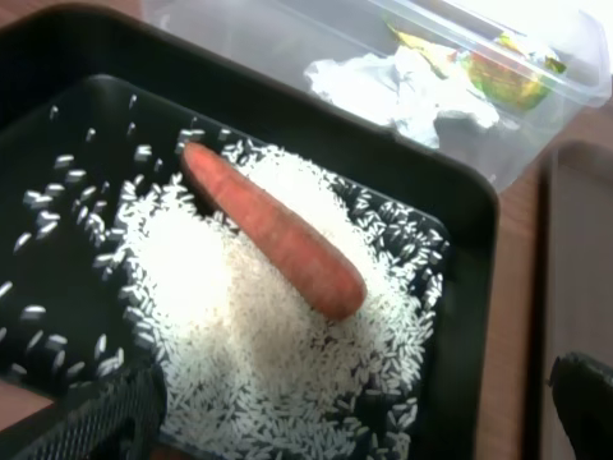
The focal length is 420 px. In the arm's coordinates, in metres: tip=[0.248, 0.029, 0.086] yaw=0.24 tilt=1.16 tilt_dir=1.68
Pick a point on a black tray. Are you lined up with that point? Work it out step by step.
Black tray: at (79, 58)
Where the gripper would land if lowered straight down: (284, 455)
Error right in the picture ≈ -0.150 m
Error up in the picture ≈ 0.200 m
Picture right, in the arm's axes = (cos(yaw), sin(yaw)) = (cos(0.24), sin(0.24)) = (0.971, 0.238)
Picture up, in the arm's axes = (-sin(yaw), cos(yaw)) = (-0.238, 0.971)
Move = error right · picture right + error up · picture up = -0.150 · (0.971, 0.238) + 0.200 · (-0.238, 0.971) = (-0.193, 0.159) m
Target = tip + move = (0.248, 0.029) + (-0.193, 0.159) = (0.055, 0.188) m
Distance to move = √((-0.193)² + 0.159²) = 0.250 m
Lined up (within 0.02 m)? 0.250 ≥ 0.02, so no
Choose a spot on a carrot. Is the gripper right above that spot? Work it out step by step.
Carrot: at (312, 263)
Where the gripper would land if lowered straight down: (284, 455)
Error right in the picture ≈ -0.001 m
Error up in the picture ≈ 0.073 m
Picture right, in the arm's axes = (cos(yaw), sin(yaw)) = (cos(0.24), sin(0.24)) = (0.971, 0.238)
Picture up, in the arm's axes = (-sin(yaw), cos(yaw)) = (-0.238, 0.971)
Move = error right · picture right + error up · picture up = -0.001 · (0.971, 0.238) + 0.073 · (-0.238, 0.971) = (-0.018, 0.071) m
Target = tip + move = (0.248, 0.029) + (-0.018, 0.071) = (0.230, 0.100) m
Distance to move = √((-0.018)² + 0.071²) = 0.073 m
Lined up (within 0.02 m)? 0.073 ≥ 0.02, so no
